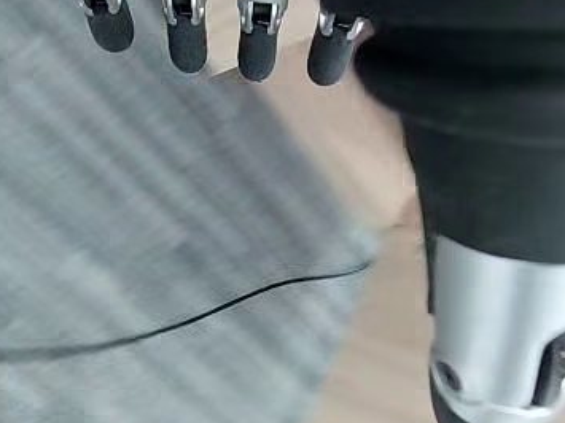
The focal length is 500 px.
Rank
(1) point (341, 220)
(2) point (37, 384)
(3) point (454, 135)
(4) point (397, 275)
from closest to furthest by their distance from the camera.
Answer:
(3) point (454, 135) < (2) point (37, 384) < (4) point (397, 275) < (1) point (341, 220)

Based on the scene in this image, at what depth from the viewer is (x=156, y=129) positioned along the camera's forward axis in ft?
2.199

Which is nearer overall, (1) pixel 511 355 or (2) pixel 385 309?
(1) pixel 511 355

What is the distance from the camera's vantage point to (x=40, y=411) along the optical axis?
59.1 cm

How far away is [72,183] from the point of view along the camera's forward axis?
59.9 cm

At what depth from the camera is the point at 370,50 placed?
0.075 meters

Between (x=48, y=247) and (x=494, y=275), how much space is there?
59.8 centimetres

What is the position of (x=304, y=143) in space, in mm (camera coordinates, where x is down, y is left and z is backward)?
(-105, -33, -771)

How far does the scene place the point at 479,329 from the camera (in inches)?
3.43

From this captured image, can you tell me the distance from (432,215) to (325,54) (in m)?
0.090

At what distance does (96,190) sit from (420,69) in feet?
2.005

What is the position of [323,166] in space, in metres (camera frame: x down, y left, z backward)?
(-0.073, -0.063, -0.799)

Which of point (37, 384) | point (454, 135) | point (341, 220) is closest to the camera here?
point (454, 135)

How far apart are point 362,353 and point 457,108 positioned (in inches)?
28.93

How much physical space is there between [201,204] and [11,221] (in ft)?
0.856

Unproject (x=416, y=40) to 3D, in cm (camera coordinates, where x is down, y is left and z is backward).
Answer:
(-2.2, -1.7, -6.6)

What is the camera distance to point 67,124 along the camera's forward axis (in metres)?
0.592

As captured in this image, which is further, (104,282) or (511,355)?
(104,282)

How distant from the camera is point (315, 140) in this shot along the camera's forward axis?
78.3cm

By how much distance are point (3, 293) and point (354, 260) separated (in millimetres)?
544

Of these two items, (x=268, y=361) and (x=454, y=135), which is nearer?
(x=454, y=135)

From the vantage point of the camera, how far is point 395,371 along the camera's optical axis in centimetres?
71.3

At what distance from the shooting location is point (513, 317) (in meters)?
0.083
